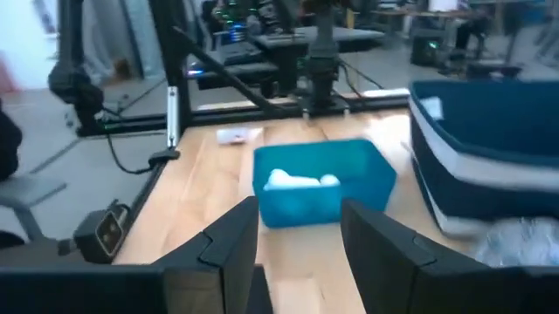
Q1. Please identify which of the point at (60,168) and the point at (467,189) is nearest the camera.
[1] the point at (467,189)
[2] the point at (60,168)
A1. 1

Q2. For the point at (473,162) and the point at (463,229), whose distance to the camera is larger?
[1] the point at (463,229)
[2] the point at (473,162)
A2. 1

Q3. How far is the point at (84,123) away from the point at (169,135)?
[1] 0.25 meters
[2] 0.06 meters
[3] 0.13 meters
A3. 1

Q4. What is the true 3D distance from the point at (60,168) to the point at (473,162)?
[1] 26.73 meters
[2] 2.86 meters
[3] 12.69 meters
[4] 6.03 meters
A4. 2

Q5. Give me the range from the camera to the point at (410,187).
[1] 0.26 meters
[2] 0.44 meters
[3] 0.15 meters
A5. 2

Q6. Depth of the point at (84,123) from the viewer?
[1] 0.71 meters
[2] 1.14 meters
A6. 1

